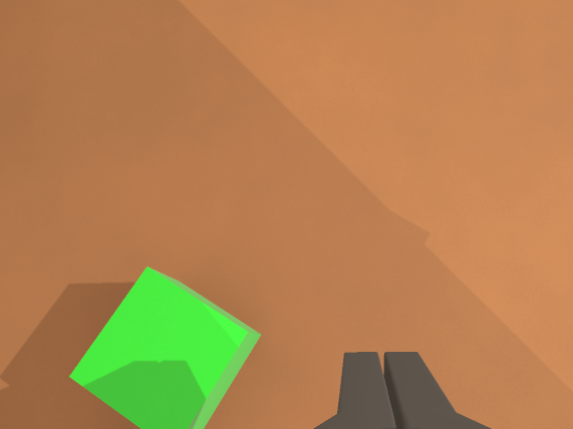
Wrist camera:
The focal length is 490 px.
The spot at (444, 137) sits 18.5 centimetres from the camera.
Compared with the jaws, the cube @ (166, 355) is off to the left.
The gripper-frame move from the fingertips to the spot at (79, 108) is 10.3 centimetres left, 4.9 centimetres up and 11.5 centimetres forward.
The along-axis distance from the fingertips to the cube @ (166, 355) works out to 4.1 centimetres.
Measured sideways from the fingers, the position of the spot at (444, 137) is 3.8 centimetres right.
